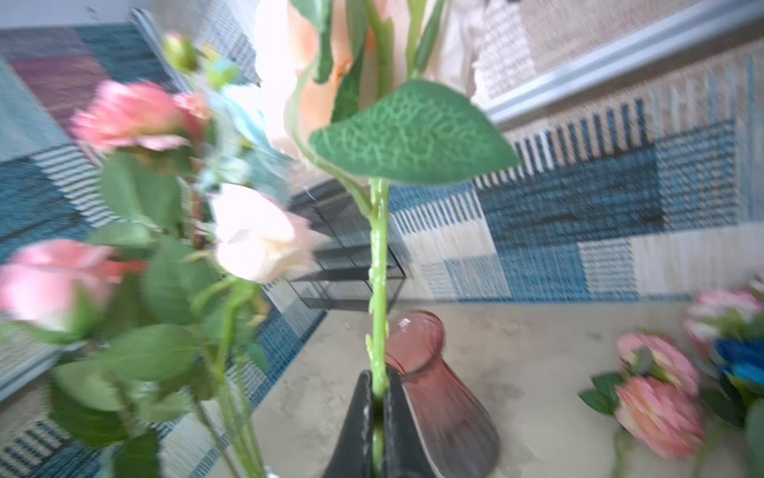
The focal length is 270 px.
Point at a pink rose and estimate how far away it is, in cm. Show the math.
Location: (656, 412)
Opposite edges: (640, 440), (679, 390)
Size in pixels = √((679 - 640)² + (440 - 390)²) = 63 px
True size ≈ 7.1 cm
Distance from the camera = focal length × true size / size in pixels = 270 × 7.1 / 63 = 30.4 cm
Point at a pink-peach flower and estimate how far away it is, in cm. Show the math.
Location: (133, 115)
Opposite edges: (127, 84), (130, 145)
Size in pixels = √((130 - 127)² + (145 - 84)²) = 61 px
True size ≈ 4.2 cm
Distance from the camera = focal length × true size / size in pixels = 270 × 4.2 / 61 = 18.6 cm
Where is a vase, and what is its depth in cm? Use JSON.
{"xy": [457, 429], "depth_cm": 33.6}
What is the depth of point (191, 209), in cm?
22.8
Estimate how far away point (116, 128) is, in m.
0.185
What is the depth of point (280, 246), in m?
0.167
